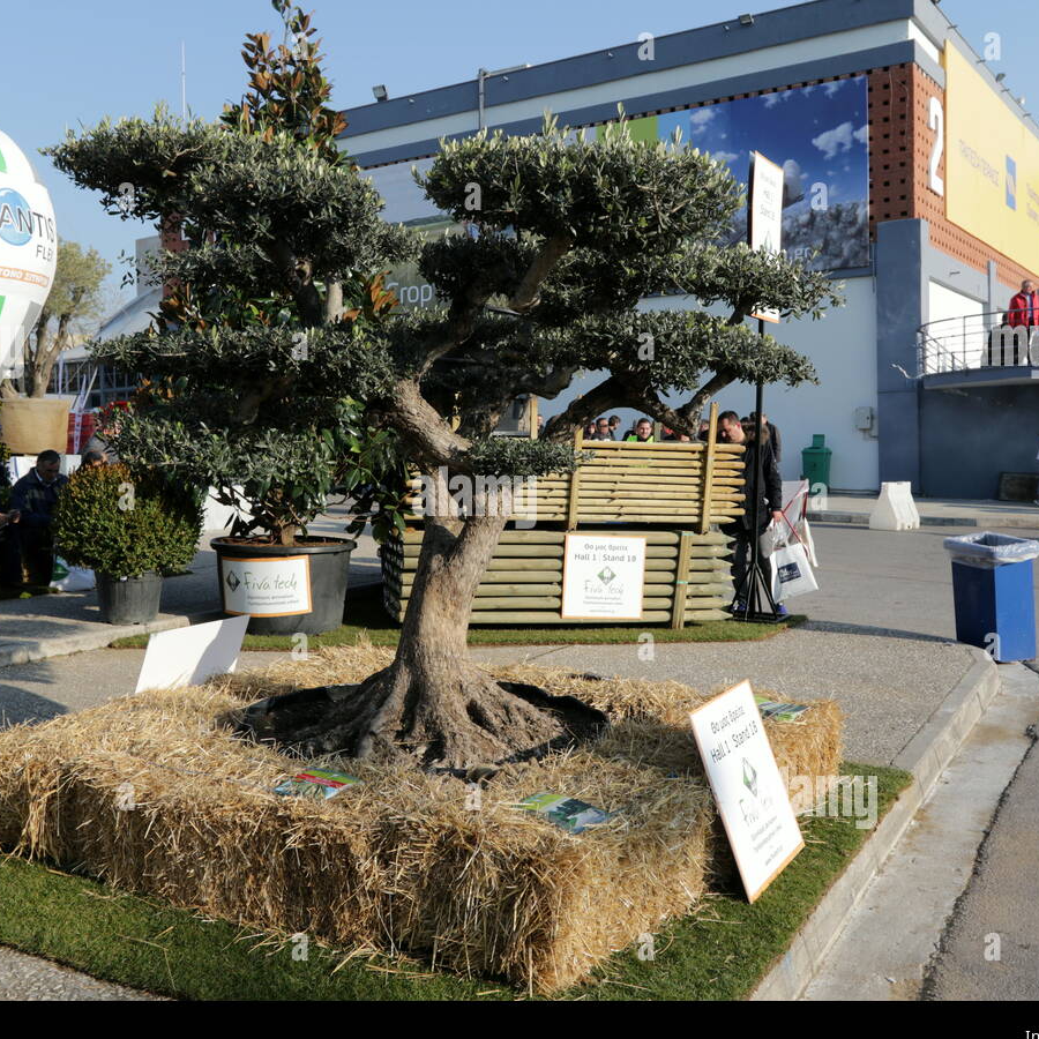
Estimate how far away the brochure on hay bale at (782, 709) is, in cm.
532.0
